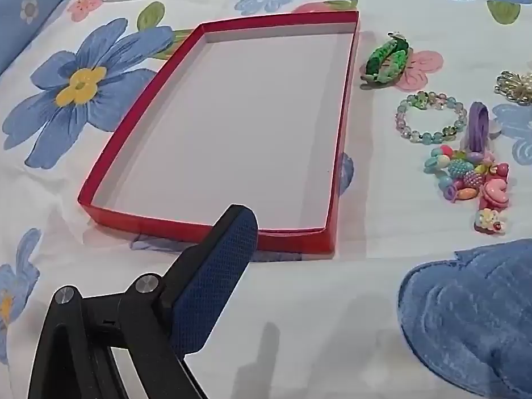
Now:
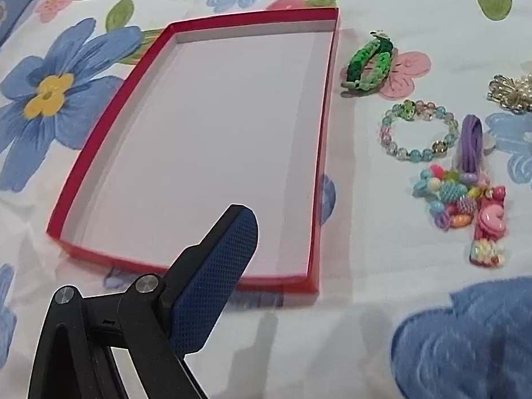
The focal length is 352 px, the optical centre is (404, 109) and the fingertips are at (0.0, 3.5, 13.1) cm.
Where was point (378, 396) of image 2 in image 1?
[384, 344]
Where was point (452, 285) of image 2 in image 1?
[457, 246]
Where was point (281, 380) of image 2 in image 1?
[296, 329]
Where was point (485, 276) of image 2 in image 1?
[488, 241]
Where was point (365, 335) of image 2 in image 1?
[376, 284]
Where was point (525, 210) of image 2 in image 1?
[527, 188]
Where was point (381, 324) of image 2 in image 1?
[391, 275]
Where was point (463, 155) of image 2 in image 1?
[471, 137]
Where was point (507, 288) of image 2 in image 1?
[508, 247]
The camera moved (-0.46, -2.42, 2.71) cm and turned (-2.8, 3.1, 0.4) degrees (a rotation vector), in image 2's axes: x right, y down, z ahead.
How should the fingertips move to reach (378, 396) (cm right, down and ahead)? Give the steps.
Same point in image 1: (384, 344)
Lens distortion: too large to triangulate
Estimated depth ≈ 12.1 cm
Right of the camera ≈ -1.2 cm
Down from the camera ≈ 13.2 cm
Offset = (right, down, depth) - fingertips = (-1.2, 13.2, 12.1) - (0.0, 3.5, 13.1) = (-1.2, 9.7, -1.0) cm
Would closing now pinch that exact spot? no
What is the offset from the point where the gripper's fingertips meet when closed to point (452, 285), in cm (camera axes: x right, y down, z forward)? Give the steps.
Same point in image 1: (457, 246)
Lens distortion: too large to triangulate
Estimated depth ≈ 17.9 cm
Right of the camera ≈ 2.7 cm
Down from the camera ≈ 9.9 cm
Offset = (right, down, depth) - fingertips = (2.7, 9.9, 17.9) - (0.0, 3.5, 13.1) = (2.7, 6.4, 4.8) cm
Would closing now pinch that exact spot? no
